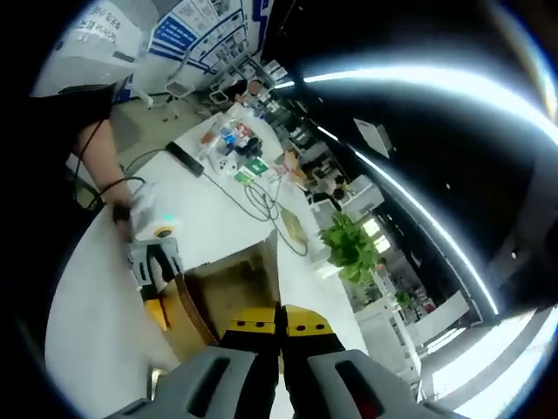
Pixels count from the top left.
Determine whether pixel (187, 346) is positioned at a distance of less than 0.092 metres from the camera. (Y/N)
N
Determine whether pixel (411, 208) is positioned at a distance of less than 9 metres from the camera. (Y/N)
Y
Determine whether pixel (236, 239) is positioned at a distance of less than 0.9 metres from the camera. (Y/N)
Y
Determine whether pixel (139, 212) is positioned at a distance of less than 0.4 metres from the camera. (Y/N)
Y
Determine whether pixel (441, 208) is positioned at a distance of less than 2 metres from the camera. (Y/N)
N
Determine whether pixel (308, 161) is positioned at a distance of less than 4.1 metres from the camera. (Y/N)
N
